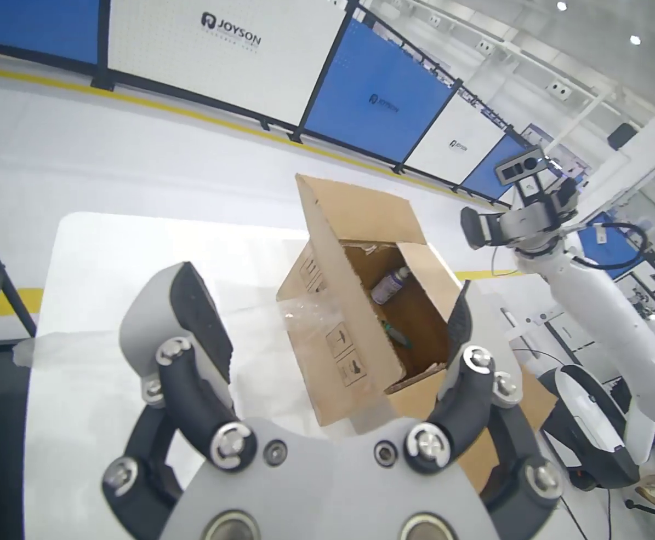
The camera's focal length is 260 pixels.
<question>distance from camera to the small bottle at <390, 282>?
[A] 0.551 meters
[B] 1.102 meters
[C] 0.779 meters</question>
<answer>[A] 0.551 meters</answer>
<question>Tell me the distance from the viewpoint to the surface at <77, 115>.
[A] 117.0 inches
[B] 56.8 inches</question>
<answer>[B] 56.8 inches</answer>
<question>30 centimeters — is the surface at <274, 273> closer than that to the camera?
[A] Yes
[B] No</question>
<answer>[B] No</answer>
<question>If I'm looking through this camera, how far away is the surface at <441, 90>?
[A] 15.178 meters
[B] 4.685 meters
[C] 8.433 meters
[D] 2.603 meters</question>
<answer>[D] 2.603 meters</answer>
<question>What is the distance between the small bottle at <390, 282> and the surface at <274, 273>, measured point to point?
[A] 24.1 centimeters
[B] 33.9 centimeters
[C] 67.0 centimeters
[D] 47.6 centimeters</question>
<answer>[A] 24.1 centimeters</answer>
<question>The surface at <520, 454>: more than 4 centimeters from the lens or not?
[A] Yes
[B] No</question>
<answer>[A] Yes</answer>
